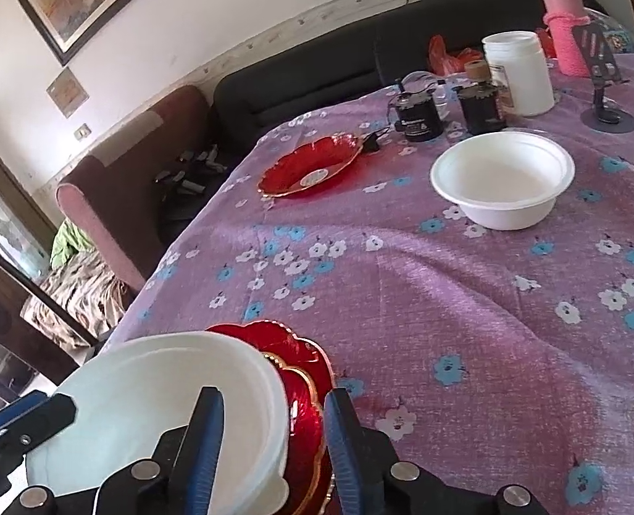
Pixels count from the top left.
Looking at this photo, what's the depth of the spot at (x=141, y=224)? (in feet)
4.7
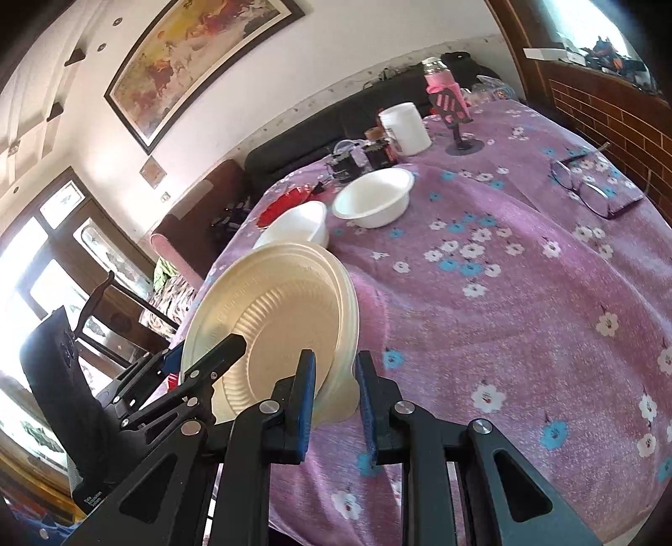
Looking at this photo, what's the depth of the spot at (x=208, y=359)? (in feet)
0.5
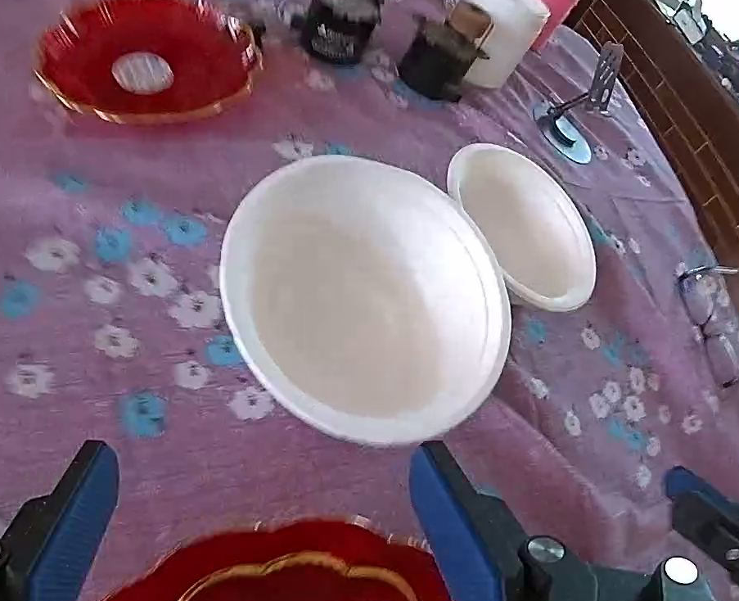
Looking at this photo, what's the depth of the spot at (x=213, y=305)? (in feet)
0.9
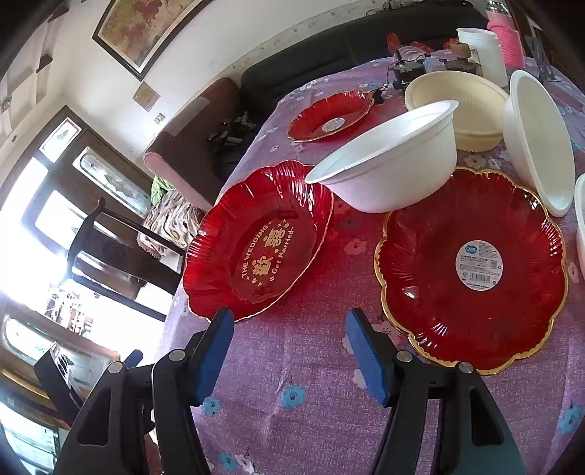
Looking at this photo, what's the depth of the spot at (x=316, y=220)? (in feet)
0.8
